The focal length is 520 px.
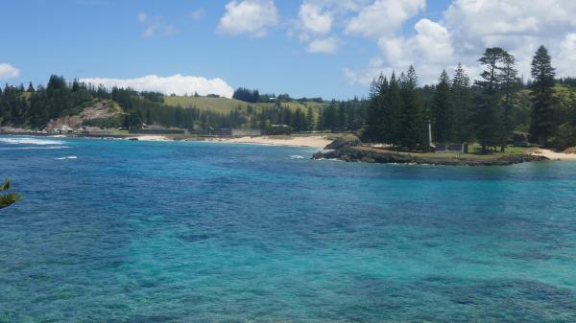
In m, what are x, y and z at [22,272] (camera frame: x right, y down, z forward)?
(-12.87, 5.40, 25.16)

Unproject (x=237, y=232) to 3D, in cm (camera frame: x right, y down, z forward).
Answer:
(-349, 492, 3597)

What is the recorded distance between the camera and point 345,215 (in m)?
43.8

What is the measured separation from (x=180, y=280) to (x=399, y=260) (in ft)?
39.7

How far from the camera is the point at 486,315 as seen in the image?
20250 mm

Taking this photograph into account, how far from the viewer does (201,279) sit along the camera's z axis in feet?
81.6

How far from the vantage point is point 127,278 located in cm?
2466

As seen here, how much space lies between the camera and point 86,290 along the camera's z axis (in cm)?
2267

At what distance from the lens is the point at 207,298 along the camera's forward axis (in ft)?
72.3

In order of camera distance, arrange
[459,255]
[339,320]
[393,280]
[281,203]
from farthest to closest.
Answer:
[281,203] > [459,255] > [393,280] > [339,320]

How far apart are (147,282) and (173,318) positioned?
5113mm

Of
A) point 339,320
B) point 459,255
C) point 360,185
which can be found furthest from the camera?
point 360,185

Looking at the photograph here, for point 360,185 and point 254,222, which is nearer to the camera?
point 254,222

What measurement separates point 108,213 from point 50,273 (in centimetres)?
1838

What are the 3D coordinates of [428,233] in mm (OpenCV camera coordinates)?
(9883, 5060, 36469)

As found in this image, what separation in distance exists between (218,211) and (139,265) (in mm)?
18295

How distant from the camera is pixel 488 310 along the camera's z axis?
20.9 metres

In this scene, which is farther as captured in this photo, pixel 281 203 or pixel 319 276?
pixel 281 203

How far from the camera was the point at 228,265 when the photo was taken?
27.5 meters

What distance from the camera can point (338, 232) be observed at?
3659 centimetres

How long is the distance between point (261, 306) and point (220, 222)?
18.9 m

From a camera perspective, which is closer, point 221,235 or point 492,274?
point 492,274

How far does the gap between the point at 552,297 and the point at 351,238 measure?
14.0m
